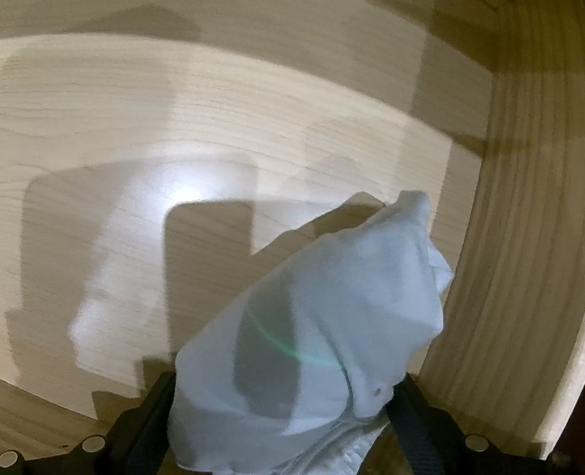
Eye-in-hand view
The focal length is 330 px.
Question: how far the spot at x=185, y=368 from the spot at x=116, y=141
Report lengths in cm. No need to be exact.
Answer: 8 cm

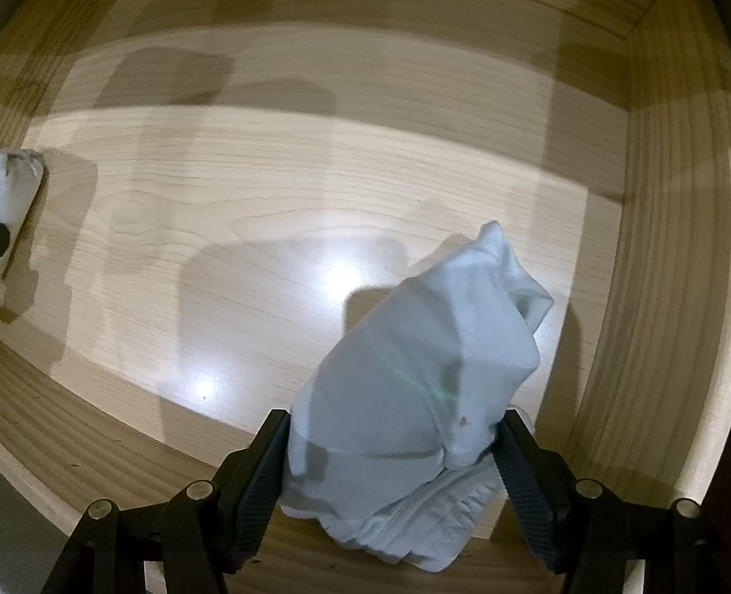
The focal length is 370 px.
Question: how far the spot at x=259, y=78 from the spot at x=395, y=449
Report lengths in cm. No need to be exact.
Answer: 17 cm

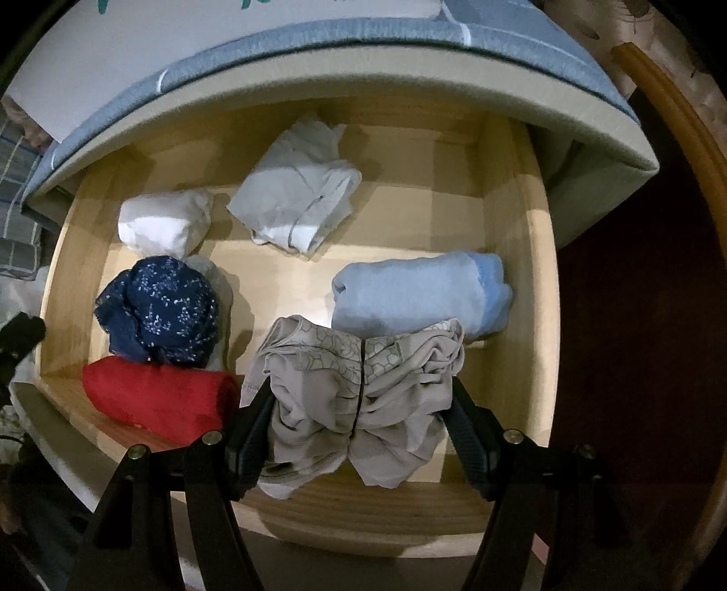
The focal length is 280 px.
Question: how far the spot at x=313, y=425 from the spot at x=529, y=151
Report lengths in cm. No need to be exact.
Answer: 18 cm

